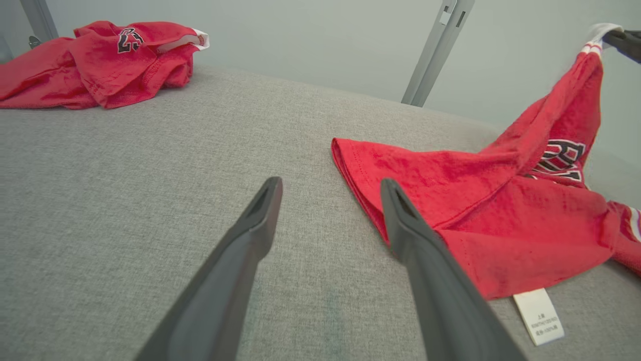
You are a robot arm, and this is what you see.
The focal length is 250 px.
The distance from the camera to the surface at [306, 57] is 64.3cm.
In the real scene, the surface at [430, 260] and the metal post at [431, 54] are separated by 70.4cm, point to point.
Measured from the camera, the closer of the surface at [116, 262] and the metal post at [431, 54] is the surface at [116, 262].
As the crow flies, the surface at [306, 57] to the surface at [310, 107] is 39.5cm.
The camera's distance to the surface at [510, 189] comes out to 20.7cm.
The camera is separated from the surface at [430, 260] by 7.0cm.
